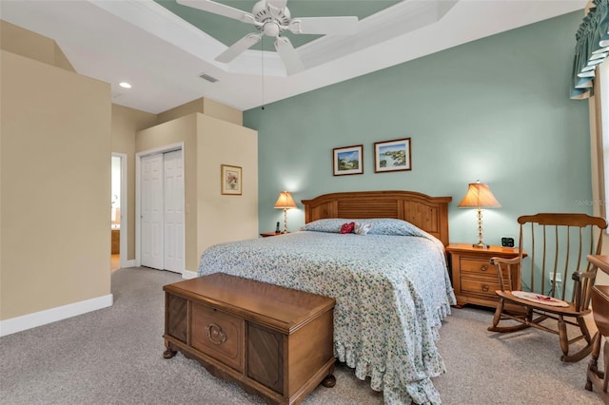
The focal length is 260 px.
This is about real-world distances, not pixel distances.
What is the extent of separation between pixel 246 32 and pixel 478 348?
4044 millimetres

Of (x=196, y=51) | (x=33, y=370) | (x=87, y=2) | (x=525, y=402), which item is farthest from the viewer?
(x=196, y=51)

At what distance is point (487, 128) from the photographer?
3004 millimetres

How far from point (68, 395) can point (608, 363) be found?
281cm

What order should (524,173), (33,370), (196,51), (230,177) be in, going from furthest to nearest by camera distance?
1. (230,177)
2. (196,51)
3. (524,173)
4. (33,370)

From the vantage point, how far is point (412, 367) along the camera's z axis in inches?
54.2

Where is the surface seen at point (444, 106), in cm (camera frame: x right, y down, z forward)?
(174, -119, 327)

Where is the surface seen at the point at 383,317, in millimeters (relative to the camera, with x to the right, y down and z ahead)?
(439, 642, 1476)

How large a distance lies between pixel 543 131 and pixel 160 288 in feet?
16.2

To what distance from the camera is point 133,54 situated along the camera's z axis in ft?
10.6

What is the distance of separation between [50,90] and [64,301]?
216 centimetres

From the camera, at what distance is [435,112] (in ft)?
10.9

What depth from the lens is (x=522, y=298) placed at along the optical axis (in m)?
2.01

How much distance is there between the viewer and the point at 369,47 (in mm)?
3166

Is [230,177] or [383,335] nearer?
[383,335]

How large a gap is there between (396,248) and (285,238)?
1.25 m

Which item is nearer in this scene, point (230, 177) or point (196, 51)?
point (196, 51)

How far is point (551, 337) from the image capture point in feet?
7.07

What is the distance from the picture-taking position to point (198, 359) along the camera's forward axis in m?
1.75

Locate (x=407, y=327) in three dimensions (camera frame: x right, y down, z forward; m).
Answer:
(0.56, 0.68, 1.43)

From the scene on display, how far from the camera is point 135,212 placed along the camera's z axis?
5.01m

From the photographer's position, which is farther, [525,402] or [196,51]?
[196,51]

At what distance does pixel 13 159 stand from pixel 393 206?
4080mm
